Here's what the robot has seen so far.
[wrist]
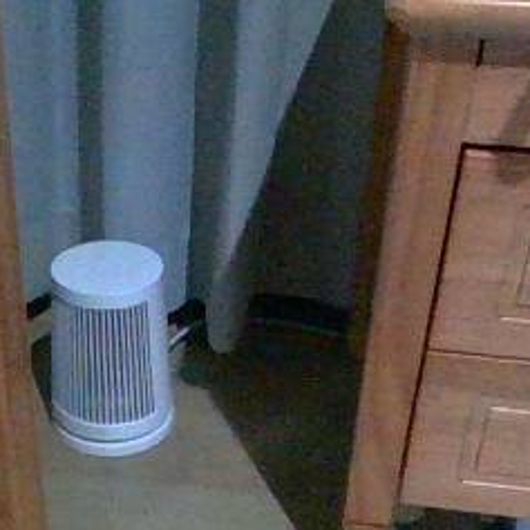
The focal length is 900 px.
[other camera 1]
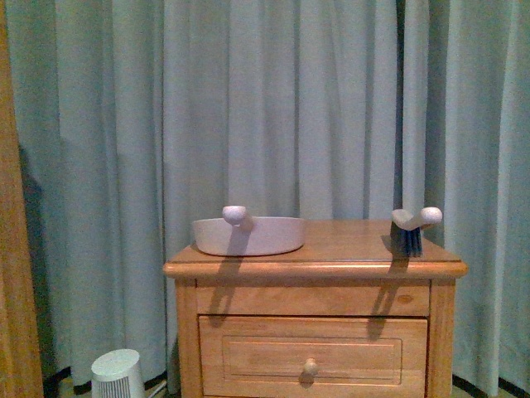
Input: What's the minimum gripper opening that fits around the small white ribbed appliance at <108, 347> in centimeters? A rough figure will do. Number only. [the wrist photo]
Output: 12
